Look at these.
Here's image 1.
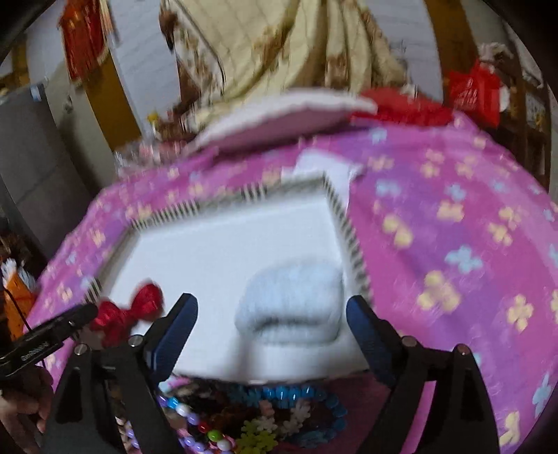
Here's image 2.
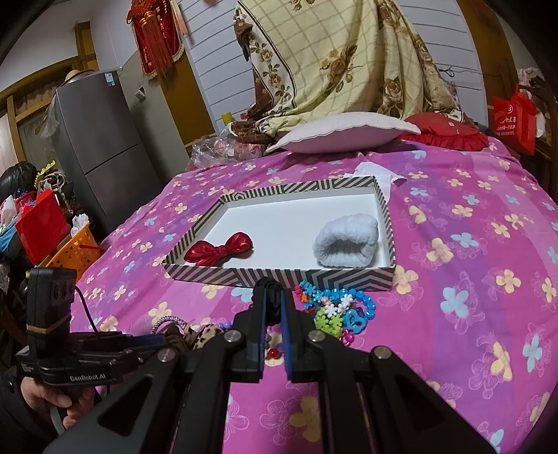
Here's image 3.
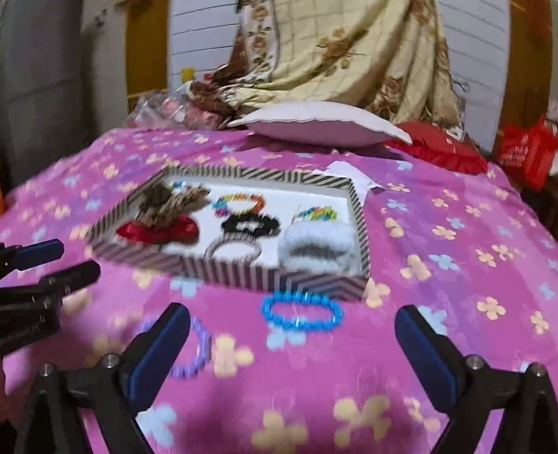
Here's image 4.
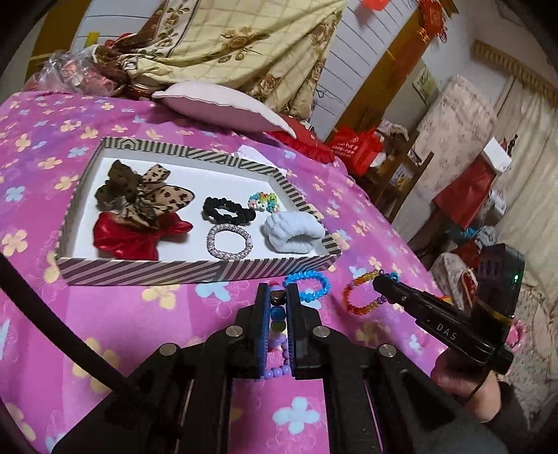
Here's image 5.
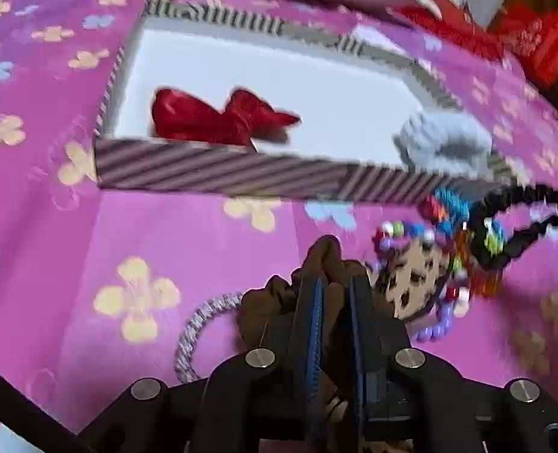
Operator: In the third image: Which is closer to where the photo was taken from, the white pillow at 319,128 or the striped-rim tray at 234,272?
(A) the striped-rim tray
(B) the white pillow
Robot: (A)
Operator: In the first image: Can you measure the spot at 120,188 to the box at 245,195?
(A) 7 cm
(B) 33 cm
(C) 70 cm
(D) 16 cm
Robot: (C)
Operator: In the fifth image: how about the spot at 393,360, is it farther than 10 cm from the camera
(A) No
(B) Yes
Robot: (A)
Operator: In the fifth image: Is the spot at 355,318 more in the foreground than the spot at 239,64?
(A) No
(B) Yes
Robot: (B)
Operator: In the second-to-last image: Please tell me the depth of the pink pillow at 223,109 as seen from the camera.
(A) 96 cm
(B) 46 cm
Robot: (B)
